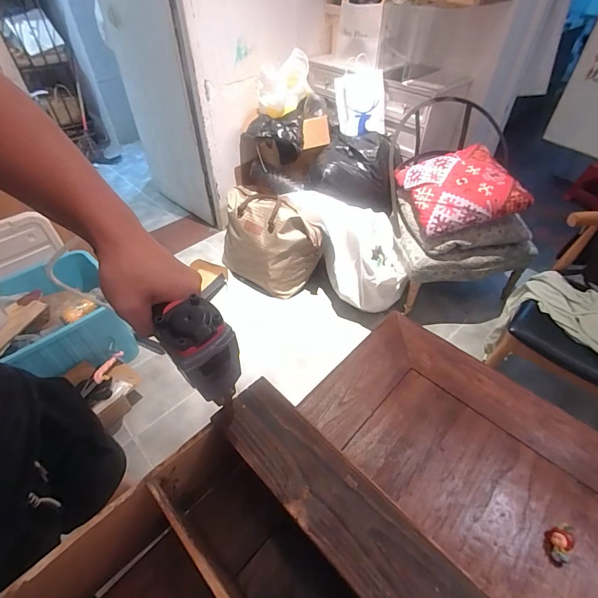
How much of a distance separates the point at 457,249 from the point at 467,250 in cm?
5.3

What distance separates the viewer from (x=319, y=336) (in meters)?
1.857

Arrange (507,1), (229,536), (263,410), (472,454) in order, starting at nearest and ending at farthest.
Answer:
(263,410), (229,536), (472,454), (507,1)

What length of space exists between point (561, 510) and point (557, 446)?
0.098 m

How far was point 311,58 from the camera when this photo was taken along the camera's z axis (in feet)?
6.568

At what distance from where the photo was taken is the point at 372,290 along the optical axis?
5.229 feet

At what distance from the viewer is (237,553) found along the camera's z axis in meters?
0.478

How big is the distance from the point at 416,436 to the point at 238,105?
6.065 feet

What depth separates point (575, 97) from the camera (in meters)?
1.673

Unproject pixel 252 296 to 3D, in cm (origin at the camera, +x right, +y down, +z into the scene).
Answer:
(-26.7, -1.4, 205.4)

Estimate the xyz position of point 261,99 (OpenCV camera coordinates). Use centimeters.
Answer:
(-18.9, -101.6, 180.1)

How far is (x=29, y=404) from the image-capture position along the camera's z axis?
49.2cm

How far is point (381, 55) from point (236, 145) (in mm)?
919

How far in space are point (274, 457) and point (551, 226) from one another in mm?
2386

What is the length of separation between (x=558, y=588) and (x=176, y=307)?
0.602 metres

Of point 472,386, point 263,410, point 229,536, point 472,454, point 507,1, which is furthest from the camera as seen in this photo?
point 507,1

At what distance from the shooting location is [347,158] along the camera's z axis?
68.35 inches

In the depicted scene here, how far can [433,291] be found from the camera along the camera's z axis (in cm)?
190.6

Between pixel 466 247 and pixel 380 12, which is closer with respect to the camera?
pixel 466 247

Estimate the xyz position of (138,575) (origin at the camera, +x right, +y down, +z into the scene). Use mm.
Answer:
(-215, 371, 475)

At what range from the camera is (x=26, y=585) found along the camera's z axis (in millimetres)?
337

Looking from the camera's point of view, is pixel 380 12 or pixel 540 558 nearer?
pixel 540 558

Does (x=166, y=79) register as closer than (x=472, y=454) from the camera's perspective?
No
